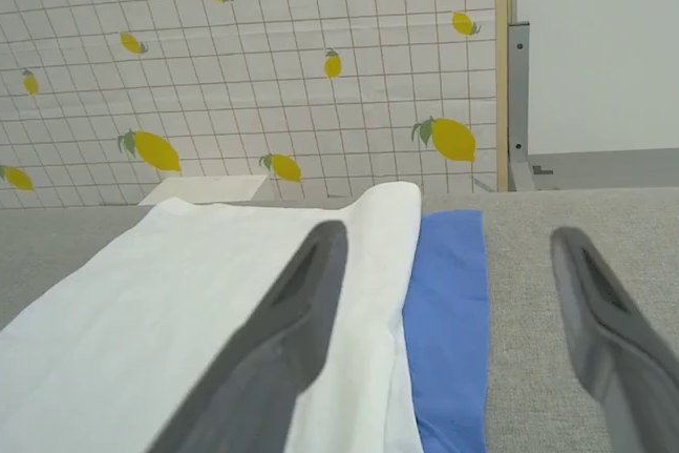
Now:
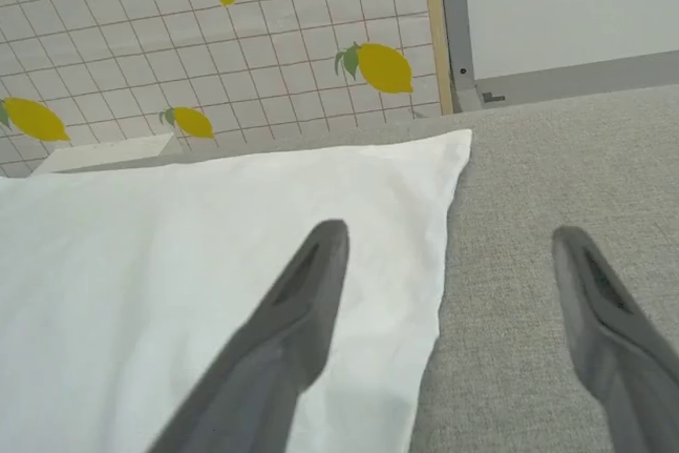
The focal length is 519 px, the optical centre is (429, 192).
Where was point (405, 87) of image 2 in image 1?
[468, 157]
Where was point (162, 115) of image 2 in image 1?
[261, 159]
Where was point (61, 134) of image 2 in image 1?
[175, 165]
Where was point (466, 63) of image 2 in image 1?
[522, 140]
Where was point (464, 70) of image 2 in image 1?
[519, 146]
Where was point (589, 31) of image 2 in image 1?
[635, 122]
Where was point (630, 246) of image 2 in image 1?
[641, 299]
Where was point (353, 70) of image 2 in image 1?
[426, 139]
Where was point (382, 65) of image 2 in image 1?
[451, 137]
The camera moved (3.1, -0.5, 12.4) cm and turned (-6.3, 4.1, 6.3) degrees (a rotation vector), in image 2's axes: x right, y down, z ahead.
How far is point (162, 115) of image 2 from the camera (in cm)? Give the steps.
Same point in image 1: (261, 159)
Lens distortion: small
With the camera's turn undone = (261, 159) rotated by (6.3, -4.1, -6.3) degrees = (211, 121)
Shift in x = 211 - 162 = 49 px
Pixels from centre = 211 - 429 = -218 px
Depth = (focal length * move right - pixels from centre * move ahead) / shift = (519 * 3.1 - (-218) * 12.4) / 49 = (1608.9 - (-2703.2)) / 49 = 4312.1 / 49 = 88.0 cm
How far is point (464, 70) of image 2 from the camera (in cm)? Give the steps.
Same point in image 1: (519, 146)
Lens distortion: small
With the camera's turn undone = (519, 146) rotated by (6.3, -4.1, -6.3) degrees = (474, 81)
Shift in y = 81 - 70 = 11 px
Pixels from centre = 81 - 192 = -111 px
Depth = (focal length * move down - pixels from centre * move ahead) / shift = (519 * (-0.5) - (-111) * 12.4) / 11 = (-259.5 - (-1376.4)) / 11 = 1116.9 / 11 = 101.5 cm
